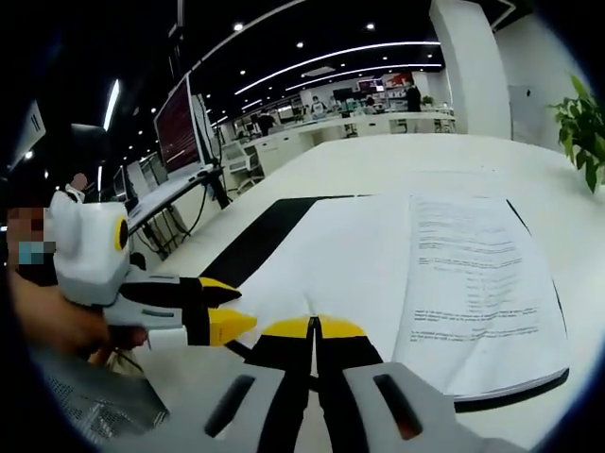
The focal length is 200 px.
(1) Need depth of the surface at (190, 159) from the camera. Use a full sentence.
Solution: The estimated depth of the surface at (190, 159) from the camera is 0.41 m.
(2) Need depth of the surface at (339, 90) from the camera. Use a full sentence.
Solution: The estimated depth of the surface at (339, 90) from the camera is 4.59 m.
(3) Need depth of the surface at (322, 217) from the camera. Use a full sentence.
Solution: The estimated depth of the surface at (322, 217) from the camera is 0.33 m.
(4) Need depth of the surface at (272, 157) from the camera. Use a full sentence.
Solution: The estimated depth of the surface at (272, 157) from the camera is 2.65 m.
